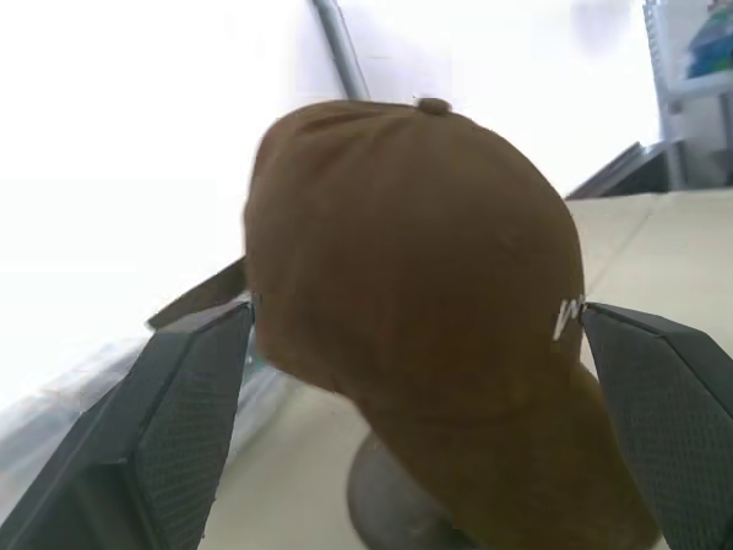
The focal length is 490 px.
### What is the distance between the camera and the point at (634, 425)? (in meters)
roughly 0.084 m

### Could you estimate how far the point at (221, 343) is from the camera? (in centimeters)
roughly 8.6 cm

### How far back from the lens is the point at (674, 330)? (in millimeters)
roughly 78 mm

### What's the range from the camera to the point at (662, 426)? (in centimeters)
roughly 7.6 cm

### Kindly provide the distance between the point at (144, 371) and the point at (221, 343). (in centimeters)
roughly 1.9 cm

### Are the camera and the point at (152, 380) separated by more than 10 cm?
no

